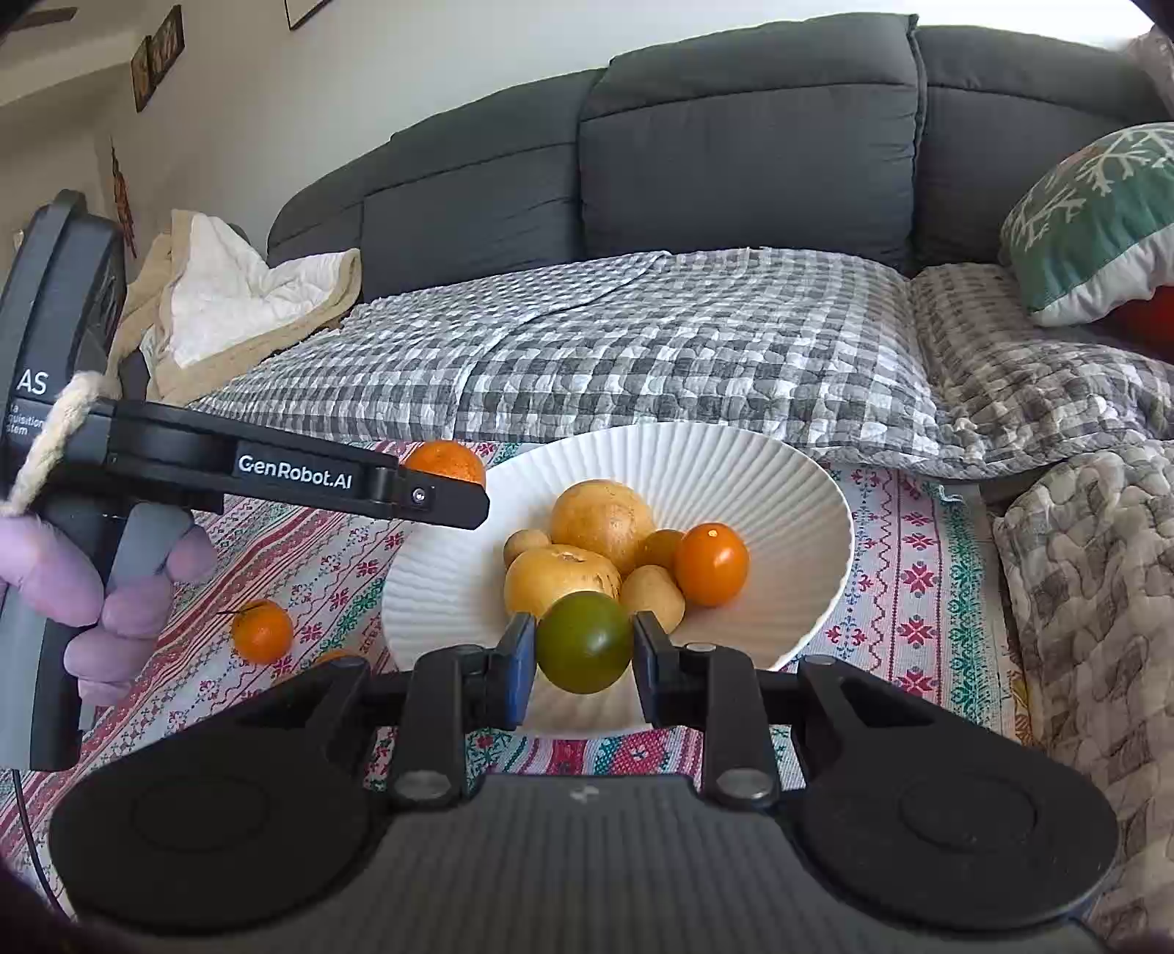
Which of the orange tomato-like fruit at (711,564) or the green fruit at (585,634) could a straight wire from the camera reach using the shorter length?
(A) the green fruit
(B) the orange tomato-like fruit
(A)
Would someone who claims the cloth at (853,362) lies left of the image centre be mistaken?
(A) yes
(B) no
(A)
